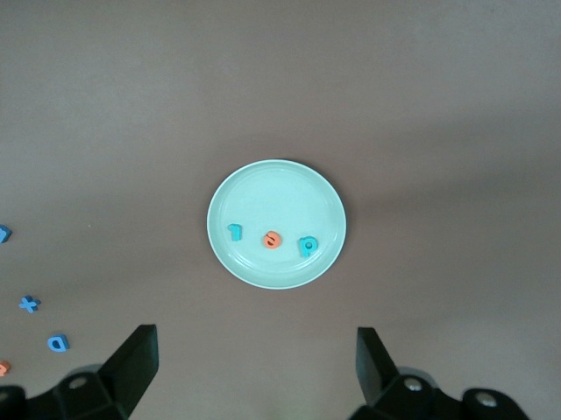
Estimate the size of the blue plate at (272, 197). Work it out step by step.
Actual size: about 19.8 cm
Opposite edges: (207, 224), (345, 224)
Size in pixels = 345 - 207 = 138 px
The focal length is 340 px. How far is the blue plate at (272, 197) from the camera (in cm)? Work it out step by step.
Depth = focal length * actual size / size in pixels = 340 * 19.8 / 138 = 48.8 cm
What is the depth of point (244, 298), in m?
0.552
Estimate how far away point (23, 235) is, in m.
0.529
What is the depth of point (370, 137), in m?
0.461
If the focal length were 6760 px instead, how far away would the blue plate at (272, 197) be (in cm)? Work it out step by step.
Depth = focal length * actual size / size in pixels = 6760 * 19.8 / 138 = 969.9 cm
